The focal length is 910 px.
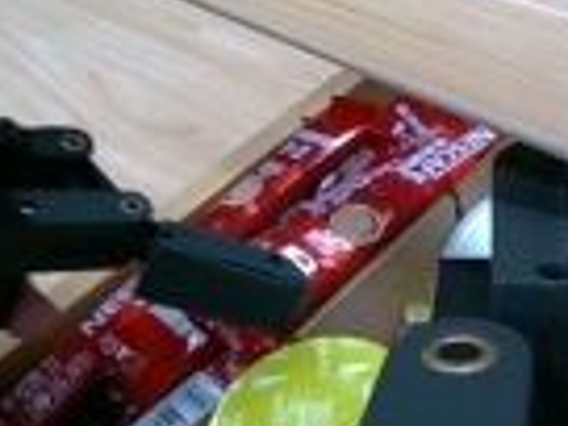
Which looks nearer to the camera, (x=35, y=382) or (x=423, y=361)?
(x=423, y=361)

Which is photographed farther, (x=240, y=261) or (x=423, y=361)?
(x=240, y=261)

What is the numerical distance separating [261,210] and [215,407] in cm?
6.8

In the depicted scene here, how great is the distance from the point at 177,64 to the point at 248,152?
0.206 m

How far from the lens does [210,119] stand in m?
0.472

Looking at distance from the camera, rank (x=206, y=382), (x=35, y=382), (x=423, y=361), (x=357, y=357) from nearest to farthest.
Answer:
1. (x=423, y=361)
2. (x=357, y=357)
3. (x=206, y=382)
4. (x=35, y=382)

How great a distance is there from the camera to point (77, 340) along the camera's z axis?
0.285m

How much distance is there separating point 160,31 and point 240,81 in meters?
0.079

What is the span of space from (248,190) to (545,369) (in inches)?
9.03

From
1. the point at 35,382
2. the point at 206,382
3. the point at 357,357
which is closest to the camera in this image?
the point at 357,357

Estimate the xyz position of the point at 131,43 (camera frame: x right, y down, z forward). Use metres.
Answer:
(-0.081, -0.095, 0.540)

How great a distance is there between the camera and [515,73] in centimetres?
8.8

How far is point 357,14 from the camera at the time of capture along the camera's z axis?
0.103 m

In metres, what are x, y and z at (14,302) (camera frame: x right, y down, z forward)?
(-0.066, 0.023, 0.256)

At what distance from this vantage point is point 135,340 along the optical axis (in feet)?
0.884

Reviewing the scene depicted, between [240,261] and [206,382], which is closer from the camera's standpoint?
[240,261]

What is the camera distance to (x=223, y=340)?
26.3 centimetres

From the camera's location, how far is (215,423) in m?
0.231

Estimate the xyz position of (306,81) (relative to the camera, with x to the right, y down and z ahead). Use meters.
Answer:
(0.013, -0.067, 0.472)

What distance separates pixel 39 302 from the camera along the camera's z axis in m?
0.273

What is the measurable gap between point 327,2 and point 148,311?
0.591ft

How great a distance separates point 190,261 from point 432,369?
0.540 ft

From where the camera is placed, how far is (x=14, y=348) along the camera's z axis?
28.7 centimetres
